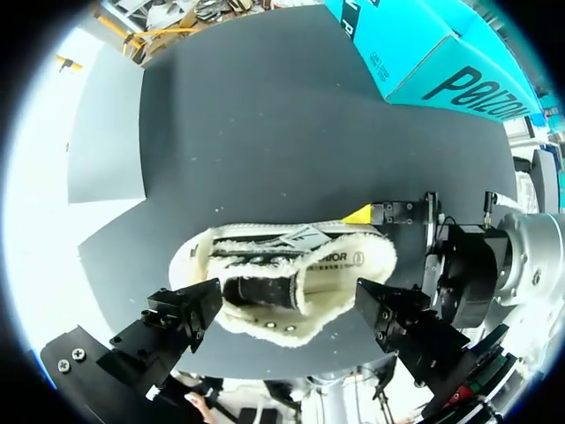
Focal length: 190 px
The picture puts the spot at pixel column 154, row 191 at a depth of 22.1 centimeters.
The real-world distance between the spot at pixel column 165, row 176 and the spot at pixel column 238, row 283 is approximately 18.2 centimeters.
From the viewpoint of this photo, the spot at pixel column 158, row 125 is 21.1 centimeters away.
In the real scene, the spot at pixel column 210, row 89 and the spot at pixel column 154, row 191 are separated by 16.8 centimeters, point to point.
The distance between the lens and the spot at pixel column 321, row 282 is 19.4 centimeters.
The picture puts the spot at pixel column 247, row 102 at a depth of 20.3 centimeters.
